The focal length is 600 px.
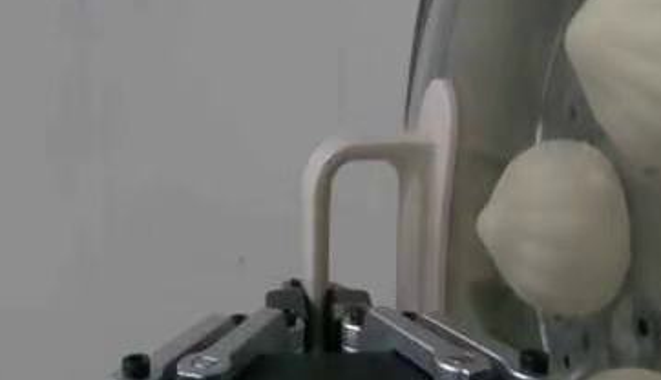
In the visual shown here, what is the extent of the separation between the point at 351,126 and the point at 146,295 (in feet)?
0.74

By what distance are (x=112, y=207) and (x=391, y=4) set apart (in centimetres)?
28.7

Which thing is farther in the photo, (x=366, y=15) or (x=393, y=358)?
(x=366, y=15)

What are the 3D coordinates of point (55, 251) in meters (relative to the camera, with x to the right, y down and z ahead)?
(-0.237, 0.052, 0.502)

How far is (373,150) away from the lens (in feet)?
0.78

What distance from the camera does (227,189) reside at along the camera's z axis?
50.2 cm

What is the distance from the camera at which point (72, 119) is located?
19.01 inches

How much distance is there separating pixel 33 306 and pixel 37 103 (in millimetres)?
176

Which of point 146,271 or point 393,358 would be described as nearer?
point 393,358

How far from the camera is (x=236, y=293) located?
0.52 metres

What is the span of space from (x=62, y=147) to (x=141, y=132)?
6.9 cm

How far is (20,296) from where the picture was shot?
50.8 centimetres

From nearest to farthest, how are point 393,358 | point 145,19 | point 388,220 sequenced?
point 393,358 → point 145,19 → point 388,220

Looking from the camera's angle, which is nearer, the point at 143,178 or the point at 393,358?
the point at 393,358

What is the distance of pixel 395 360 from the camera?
18.1 centimetres

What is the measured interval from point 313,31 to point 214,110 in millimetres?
104

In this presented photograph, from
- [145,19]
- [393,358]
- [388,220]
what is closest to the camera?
[393,358]

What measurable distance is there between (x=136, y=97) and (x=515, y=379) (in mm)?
401

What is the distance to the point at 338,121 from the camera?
509 mm

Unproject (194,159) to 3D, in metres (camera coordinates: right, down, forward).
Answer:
(-0.114, -0.025, 0.494)

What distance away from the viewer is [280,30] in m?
0.49

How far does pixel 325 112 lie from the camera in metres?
0.51

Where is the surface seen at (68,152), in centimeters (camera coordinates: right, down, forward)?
(-22.0, -3.1, 48.7)
